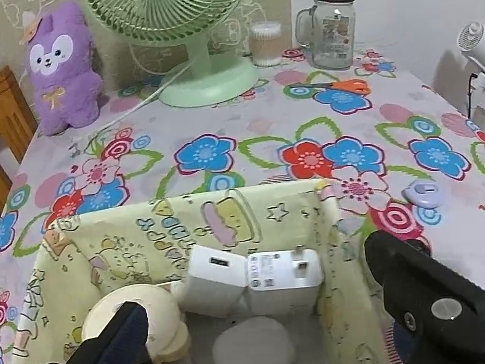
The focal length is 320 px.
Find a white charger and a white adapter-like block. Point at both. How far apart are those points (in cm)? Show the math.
White charger: pixel (286, 279), depth ~ 19.5 cm
White adapter-like block: pixel (214, 284), depth ~ 19.7 cm
Offset across the image ~ 4.6 cm
Depth offset = 19.7 - 19.5 = 0.2 cm
Straight-line distance = sqrt(offset across the image**2 + depth offset**2) = sqrt(4.6**2 + 0.2**2) = 4.6 cm
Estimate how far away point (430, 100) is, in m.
0.450
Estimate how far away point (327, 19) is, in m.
0.456
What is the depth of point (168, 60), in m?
0.551
